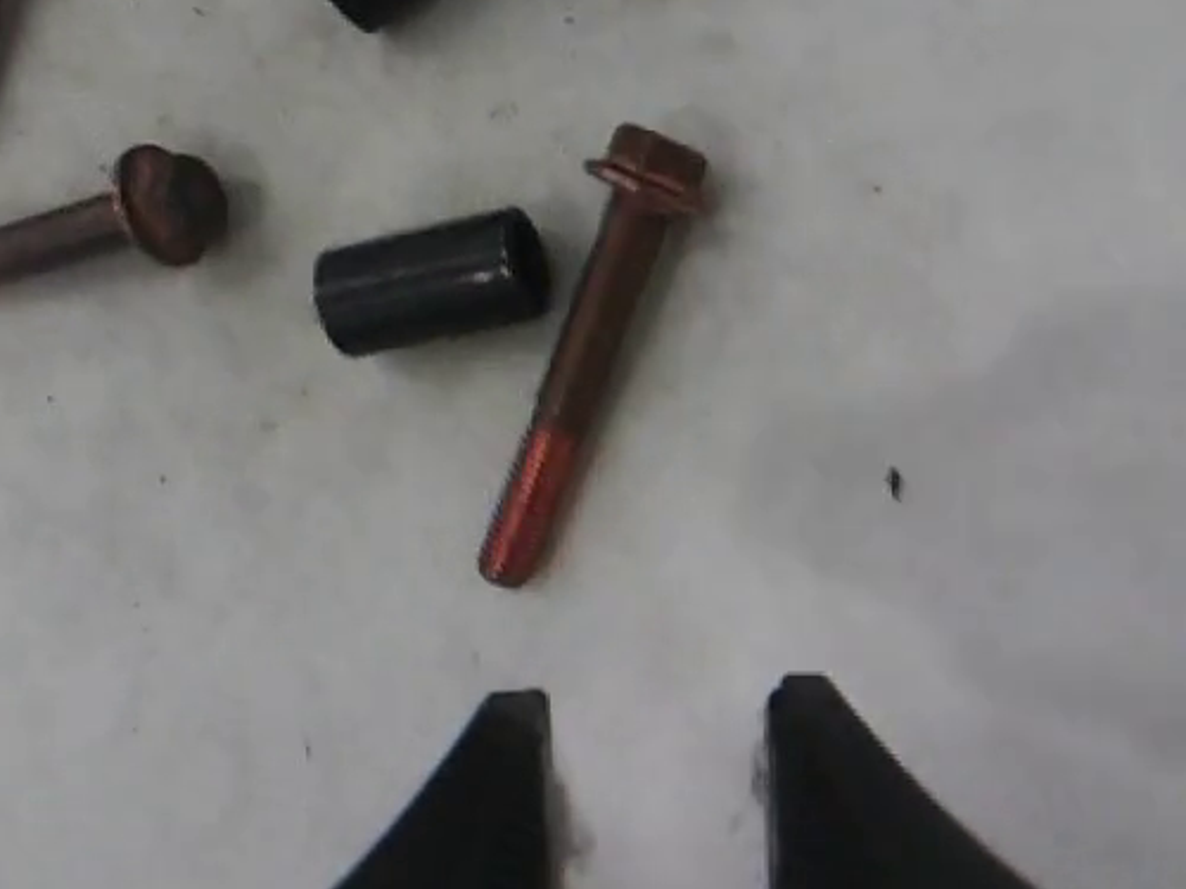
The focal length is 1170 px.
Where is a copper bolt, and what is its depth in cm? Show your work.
Position in the image: (653, 174)
Edges: (540, 567), (658, 135)
Size in the image = sqrt((658 - 540)**2 + (567 - 135)**2) = 448 px
True size ~ 7.0 cm
Distance = focal length * true size / size in the image = 1170 * 7.0 / 448 = 18.3 cm
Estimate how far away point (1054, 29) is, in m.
0.167
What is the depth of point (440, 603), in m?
0.194
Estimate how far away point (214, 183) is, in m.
0.197
